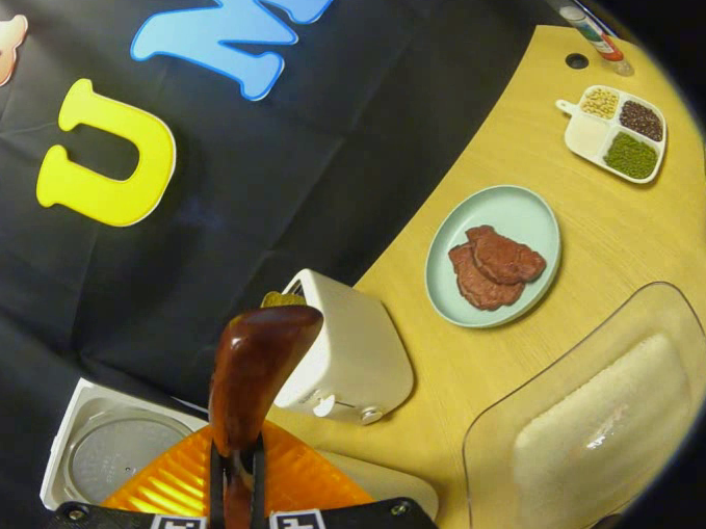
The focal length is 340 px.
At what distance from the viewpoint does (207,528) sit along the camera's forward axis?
0.169 feet

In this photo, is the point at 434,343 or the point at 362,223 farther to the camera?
the point at 362,223

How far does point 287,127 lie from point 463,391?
1.773 feet

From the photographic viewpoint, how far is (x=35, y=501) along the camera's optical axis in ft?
1.312

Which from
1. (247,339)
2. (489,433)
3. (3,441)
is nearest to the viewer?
(247,339)

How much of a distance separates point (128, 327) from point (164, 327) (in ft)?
0.343

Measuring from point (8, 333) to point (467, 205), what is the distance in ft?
3.798

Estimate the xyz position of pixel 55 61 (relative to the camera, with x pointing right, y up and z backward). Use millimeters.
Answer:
(-524, 501, -345)

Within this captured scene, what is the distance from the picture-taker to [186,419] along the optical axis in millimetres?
348

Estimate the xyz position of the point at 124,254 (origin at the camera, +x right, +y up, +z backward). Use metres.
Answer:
(-0.484, 0.031, -0.593)

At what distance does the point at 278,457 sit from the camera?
0.098m

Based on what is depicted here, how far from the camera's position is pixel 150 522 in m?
0.045

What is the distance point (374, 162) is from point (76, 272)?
0.728 meters

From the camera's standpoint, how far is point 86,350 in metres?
0.697

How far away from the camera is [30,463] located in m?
0.452

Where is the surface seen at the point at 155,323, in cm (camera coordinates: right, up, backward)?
(-47.7, -16.8, -70.2)

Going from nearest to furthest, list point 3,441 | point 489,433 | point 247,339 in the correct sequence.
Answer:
point 247,339
point 489,433
point 3,441

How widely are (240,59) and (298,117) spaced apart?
0.161 meters

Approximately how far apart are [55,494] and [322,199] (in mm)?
704

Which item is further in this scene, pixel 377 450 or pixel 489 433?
pixel 377 450

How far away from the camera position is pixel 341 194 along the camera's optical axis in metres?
0.634

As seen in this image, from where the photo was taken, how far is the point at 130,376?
789 mm

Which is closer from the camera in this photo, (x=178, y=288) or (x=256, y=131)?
(x=256, y=131)
